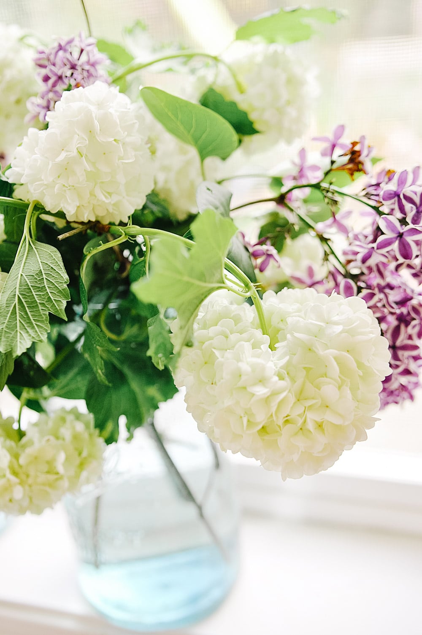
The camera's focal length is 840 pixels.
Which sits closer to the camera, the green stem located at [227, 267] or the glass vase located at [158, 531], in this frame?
Of the green stem located at [227, 267] and the glass vase located at [158, 531], the lower depth value goes to the green stem.
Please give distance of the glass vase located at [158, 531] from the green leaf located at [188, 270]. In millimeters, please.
Between the glass vase located at [158, 531] and the green leaf located at [188, 270], the distance is 290 millimeters.
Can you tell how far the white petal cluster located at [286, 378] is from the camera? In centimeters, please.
The estimated depth of the white petal cluster located at [286, 378] from the camera is 35.6 centimeters.
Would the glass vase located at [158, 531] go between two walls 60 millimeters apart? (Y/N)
N
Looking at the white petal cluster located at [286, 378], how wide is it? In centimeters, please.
Edge to edge, the white petal cluster located at [286, 378] spans 9.0 centimeters.
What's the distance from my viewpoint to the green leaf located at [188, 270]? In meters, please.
The range from the camera to the green leaf located at [188, 270] is 0.342 meters.
